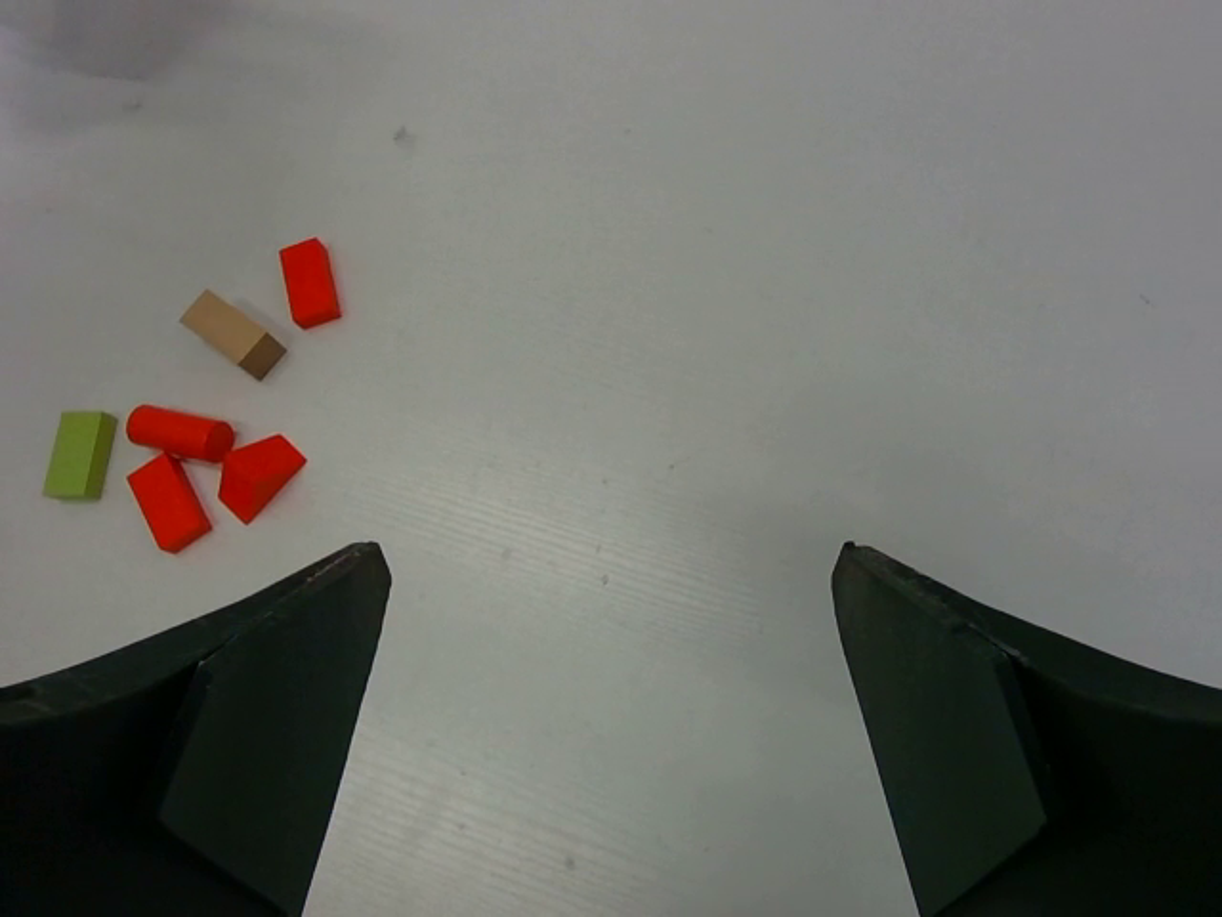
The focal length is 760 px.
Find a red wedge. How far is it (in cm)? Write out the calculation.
Position in the image: (260, 476)
Edges: (225, 504), (285, 438)
Apparent size = sqrt((285 - 225)^2 + (504 - 438)^2) = 89 px
Physical size: about 4.8 cm
Distance = focal length * physical size / apparent size = 760 * 4.8 / 89 = 41.0 cm
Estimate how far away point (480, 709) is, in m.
0.366
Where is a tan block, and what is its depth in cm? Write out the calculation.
Position in the image: (235, 335)
Edges: (193, 304), (275, 362)
Apparent size = sqrt((275 - 193)^2 + (362 - 304)^2) = 100 px
Physical size: about 5.6 cm
Distance = focal length * physical size / apparent size = 760 * 5.6 / 100 = 42.6 cm
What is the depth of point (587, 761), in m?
0.355
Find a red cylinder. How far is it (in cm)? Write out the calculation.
Position in the image: (182, 432)
Edges: (129, 421), (231, 446)
Apparent size = sqrt((231 - 129)^2 + (446 - 421)^2) = 105 px
Physical size: about 5.5 cm
Distance = focal length * physical size / apparent size = 760 * 5.5 / 105 = 39.8 cm
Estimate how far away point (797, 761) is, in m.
0.346
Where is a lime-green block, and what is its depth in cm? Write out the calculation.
Position in the image: (83, 457)
Edges: (70, 500), (91, 411)
Apparent size = sqrt((91 - 70)^2 + (500 - 411)^2) = 91 px
Physical size: about 5.2 cm
Distance = focal length * physical size / apparent size = 760 * 5.2 / 91 = 43.4 cm
